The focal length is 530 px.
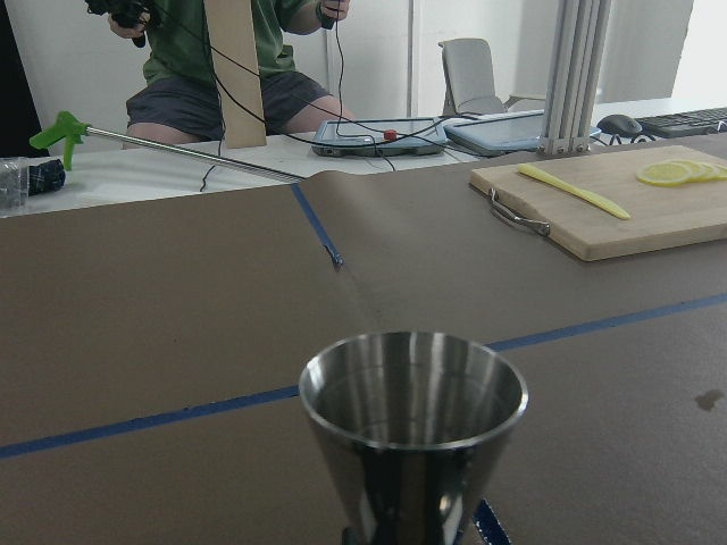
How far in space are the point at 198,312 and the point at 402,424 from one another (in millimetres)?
270

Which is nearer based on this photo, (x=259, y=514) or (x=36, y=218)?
(x=259, y=514)

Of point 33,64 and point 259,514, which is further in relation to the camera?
point 33,64

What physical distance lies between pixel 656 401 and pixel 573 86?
510 millimetres

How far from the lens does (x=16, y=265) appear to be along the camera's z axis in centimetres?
50.6

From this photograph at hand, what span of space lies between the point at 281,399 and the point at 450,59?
1.985 m

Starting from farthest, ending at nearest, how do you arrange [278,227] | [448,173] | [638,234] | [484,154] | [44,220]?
[484,154] > [448,173] > [44,220] > [278,227] > [638,234]

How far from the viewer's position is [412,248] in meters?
0.514

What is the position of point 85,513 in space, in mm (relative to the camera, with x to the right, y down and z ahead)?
(-138, 118, 261)

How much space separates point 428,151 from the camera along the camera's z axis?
1.139 metres

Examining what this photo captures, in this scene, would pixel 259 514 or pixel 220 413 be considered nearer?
pixel 259 514

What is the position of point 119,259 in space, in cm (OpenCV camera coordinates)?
(-23.5, -1.6, 50.9)

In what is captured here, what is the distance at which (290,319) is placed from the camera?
1.342 ft

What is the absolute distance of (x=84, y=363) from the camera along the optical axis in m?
0.367

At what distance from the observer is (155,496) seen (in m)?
0.268

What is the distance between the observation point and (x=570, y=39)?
2.183 ft

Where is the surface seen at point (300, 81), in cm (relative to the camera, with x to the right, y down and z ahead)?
(-18.2, -55.6, 151.1)

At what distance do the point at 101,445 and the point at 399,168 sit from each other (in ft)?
2.838

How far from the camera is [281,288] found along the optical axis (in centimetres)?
45.0

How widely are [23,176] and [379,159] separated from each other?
65.3cm

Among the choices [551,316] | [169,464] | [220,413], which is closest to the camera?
[169,464]

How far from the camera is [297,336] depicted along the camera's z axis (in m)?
0.389

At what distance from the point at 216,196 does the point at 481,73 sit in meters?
1.886
